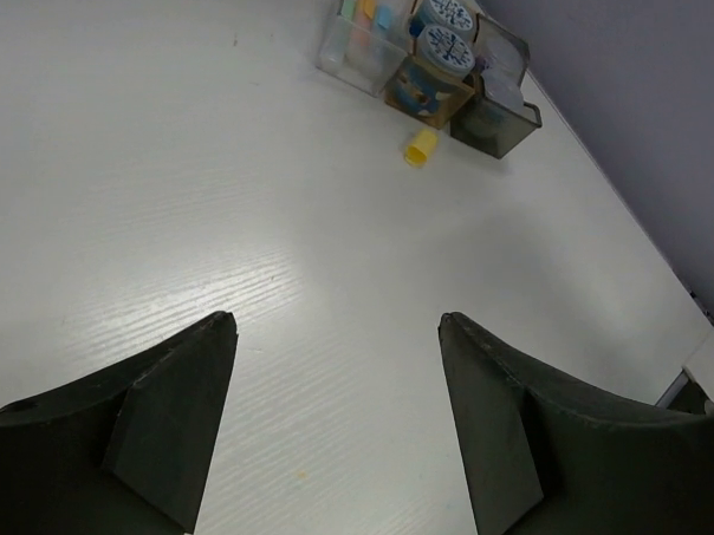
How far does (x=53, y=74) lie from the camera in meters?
0.331

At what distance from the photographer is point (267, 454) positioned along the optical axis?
0.924ft

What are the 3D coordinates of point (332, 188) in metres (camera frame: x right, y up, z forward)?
(-0.021, 0.069, 0.405)

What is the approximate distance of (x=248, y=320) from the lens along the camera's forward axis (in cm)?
31.6

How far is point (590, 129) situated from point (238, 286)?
2.016 feet

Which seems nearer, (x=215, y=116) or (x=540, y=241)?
(x=215, y=116)

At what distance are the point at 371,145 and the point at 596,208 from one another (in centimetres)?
33.3

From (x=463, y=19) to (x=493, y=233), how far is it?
0.787ft

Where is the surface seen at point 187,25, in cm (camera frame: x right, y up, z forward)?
(-15.3, 21.9, 41.4)

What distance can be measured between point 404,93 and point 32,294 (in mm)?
379

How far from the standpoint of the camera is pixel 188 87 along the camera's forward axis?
383 mm

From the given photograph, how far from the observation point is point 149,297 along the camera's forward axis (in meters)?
0.292

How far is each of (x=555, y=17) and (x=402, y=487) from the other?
0.695 meters

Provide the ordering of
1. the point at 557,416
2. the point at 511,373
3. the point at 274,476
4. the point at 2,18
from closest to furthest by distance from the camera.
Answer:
the point at 557,416 → the point at 511,373 → the point at 274,476 → the point at 2,18

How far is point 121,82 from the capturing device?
355 millimetres

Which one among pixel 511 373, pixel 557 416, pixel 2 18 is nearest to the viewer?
pixel 557 416

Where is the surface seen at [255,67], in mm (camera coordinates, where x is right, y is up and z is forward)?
(-94, 186, 429)

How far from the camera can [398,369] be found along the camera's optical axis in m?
0.353

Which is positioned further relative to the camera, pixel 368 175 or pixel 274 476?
pixel 368 175

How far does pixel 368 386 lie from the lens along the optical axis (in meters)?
0.334

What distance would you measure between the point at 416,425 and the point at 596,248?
0.355 m

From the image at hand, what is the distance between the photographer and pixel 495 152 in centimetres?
53.6

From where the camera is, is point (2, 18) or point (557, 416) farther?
point (2, 18)
